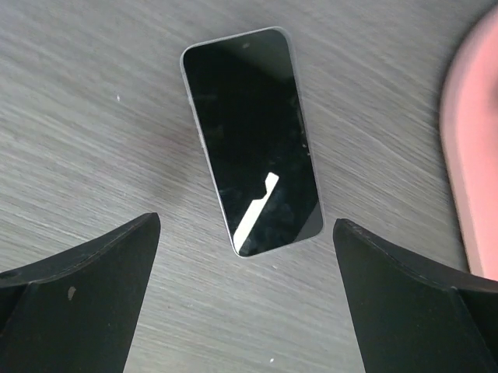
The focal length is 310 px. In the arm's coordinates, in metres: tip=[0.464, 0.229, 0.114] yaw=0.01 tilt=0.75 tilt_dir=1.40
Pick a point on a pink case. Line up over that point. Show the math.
Pink case: at (469, 102)
Where the gripper would land: (228, 195)
Gap right in the image ~ 0.174 m
Gap up in the image ~ 0.069 m
Image right, in the arm's axes = (cos(yaw), sin(yaw)) = (cos(0.01), sin(0.01)) = (1.000, 0.010)
Image up, in the arm's axes = (-sin(yaw), cos(yaw)) = (-0.010, 1.000)
Move = gap right * image right + gap up * image up = 0.174 * (1.000, 0.010) + 0.069 * (-0.010, 1.000) = (0.173, 0.071) m
New position = tip + move = (0.464, 0.229) + (0.173, 0.071) = (0.637, 0.300) m
Length of the move = sqrt(0.173**2 + 0.071**2) = 0.187 m
Lined up before the move (within 0.02 m)? 0.187 >= 0.02, so no
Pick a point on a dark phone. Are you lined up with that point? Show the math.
Dark phone: at (239, 77)
Where the gripper would land: (228, 195)
Gap right in the image ~ 0.006 m
Gap up in the image ~ 0.083 m
Image right, in the arm's axes = (cos(yaw), sin(yaw)) = (cos(0.01), sin(0.01)) = (1.000, 0.010)
Image up, in the arm's axes = (-sin(yaw), cos(yaw)) = (-0.010, 1.000)
Move = gap right * image right + gap up * image up = 0.006 * (1.000, 0.010) + 0.083 * (-0.010, 1.000) = (0.005, 0.083) m
New position = tip + move = (0.464, 0.229) + (0.005, 0.083) = (0.469, 0.312) m
Length of the move = sqrt(0.005**2 + 0.083**2) = 0.083 m
Lined up (within 0.02 m)? 0.083 >= 0.02, so no
